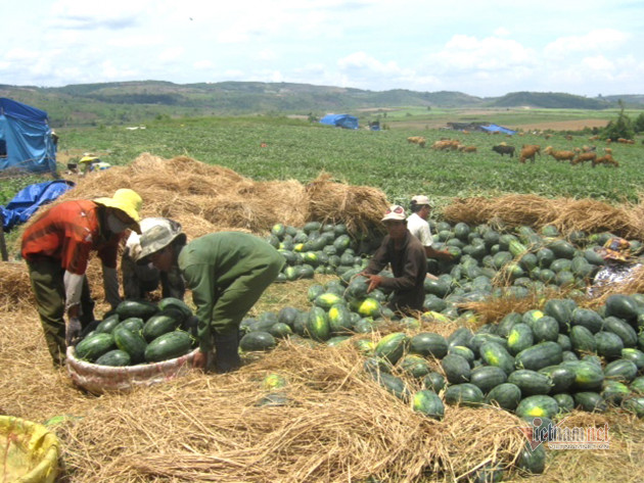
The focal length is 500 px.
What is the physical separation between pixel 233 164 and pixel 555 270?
2028 cm

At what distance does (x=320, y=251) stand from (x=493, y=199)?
3.87 m

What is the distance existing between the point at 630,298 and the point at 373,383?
3.57m

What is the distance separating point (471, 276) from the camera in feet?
29.9

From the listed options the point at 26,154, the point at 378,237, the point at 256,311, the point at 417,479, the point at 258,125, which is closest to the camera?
the point at 417,479

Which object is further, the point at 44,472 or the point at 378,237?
the point at 378,237

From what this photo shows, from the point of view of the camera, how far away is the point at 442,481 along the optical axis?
4.05m

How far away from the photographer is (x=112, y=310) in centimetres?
579

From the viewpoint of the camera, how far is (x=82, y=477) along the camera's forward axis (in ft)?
12.8

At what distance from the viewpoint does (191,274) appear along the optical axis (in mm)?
5055

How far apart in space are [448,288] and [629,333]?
3.10 m

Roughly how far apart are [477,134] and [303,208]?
59125 mm

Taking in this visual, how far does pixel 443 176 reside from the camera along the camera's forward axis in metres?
23.9

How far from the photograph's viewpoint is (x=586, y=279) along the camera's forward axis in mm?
8219

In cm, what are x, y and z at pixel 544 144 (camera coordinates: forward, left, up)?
(5066, -2263, 989)

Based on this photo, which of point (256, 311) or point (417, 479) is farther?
point (256, 311)

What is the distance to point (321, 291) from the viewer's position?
28.4 feet

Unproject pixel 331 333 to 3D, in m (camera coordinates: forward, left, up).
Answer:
(6.61, -0.13, -1.22)

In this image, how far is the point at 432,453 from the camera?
4.12 m

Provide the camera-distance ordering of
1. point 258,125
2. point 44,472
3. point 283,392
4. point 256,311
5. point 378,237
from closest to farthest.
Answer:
point 44,472, point 283,392, point 256,311, point 378,237, point 258,125

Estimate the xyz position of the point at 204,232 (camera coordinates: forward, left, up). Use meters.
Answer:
(11.16, 2.63, 0.21)

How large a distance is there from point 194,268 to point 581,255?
693 cm
